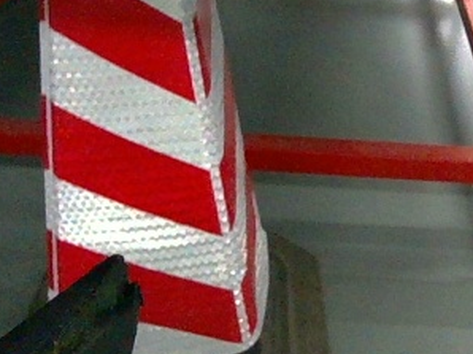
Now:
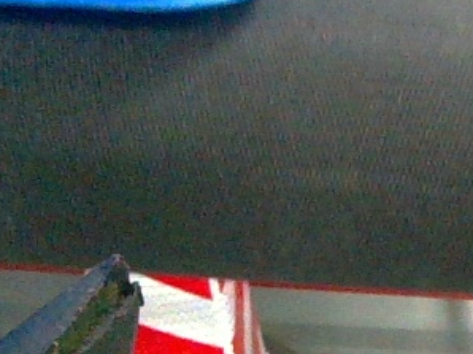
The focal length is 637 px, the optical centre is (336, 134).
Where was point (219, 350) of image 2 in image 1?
[205, 173]
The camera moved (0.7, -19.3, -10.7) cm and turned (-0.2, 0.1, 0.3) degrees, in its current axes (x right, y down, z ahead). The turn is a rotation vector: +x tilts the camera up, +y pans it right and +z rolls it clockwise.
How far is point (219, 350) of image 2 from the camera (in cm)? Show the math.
Same point in image 1: (205, 173)
Lens distortion: small
Without the rotation = (205, 173) rotated by (0.2, -0.1, -0.3) degrees = (204, 171)
Disparity in y = 171 − 350 = -179 px
Pixels from centre = 171 − 134 = 37 px
Depth = (focal length × move down − pixels from centre × move ahead) / disparity = (637 × (-19.3) − 37 × (-10.7)) / (-179) = (-12294.1 − (-395.9)) / (-179) = -11898.2 / (-179) = 66.5 cm
